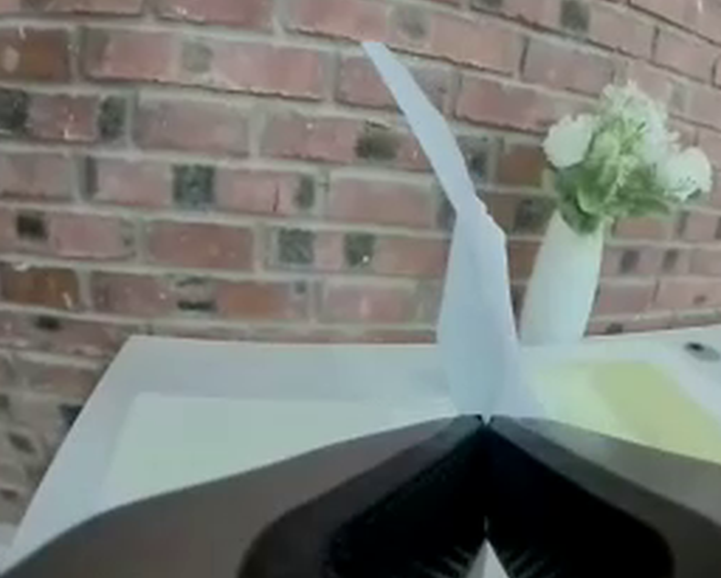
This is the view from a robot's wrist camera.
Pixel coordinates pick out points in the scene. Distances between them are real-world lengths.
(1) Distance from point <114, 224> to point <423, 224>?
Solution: 0.319 m
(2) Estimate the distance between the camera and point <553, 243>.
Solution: 0.403 m
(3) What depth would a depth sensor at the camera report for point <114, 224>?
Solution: 0.426 m
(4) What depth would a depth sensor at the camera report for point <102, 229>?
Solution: 0.428 m
